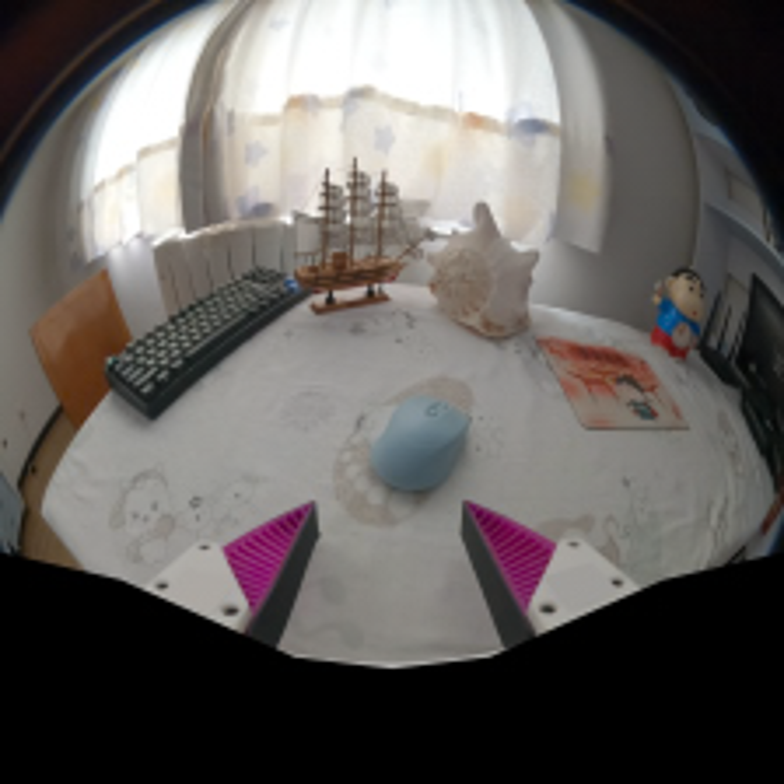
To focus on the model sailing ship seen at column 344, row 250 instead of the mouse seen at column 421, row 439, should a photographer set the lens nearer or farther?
farther
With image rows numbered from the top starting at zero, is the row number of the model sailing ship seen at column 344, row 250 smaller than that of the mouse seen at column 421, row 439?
yes
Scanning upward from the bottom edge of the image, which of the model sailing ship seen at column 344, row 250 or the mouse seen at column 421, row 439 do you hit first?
the mouse
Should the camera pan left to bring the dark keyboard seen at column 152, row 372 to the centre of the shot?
yes
